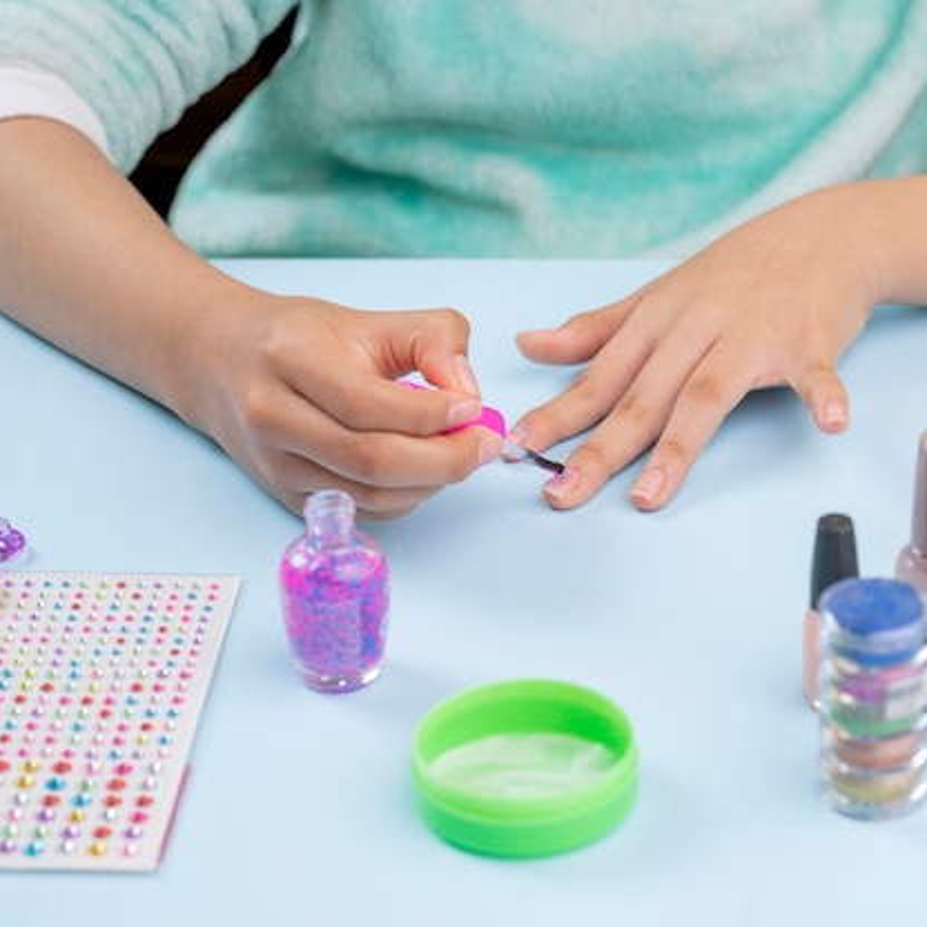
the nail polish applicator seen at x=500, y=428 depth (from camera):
1.005 metres.
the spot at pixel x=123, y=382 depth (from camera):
1.103 metres.
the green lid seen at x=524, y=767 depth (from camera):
0.883 metres.
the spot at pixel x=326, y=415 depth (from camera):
0.994 metres.
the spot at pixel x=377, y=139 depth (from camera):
1.306 metres.
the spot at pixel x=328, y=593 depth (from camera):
0.911 metres.
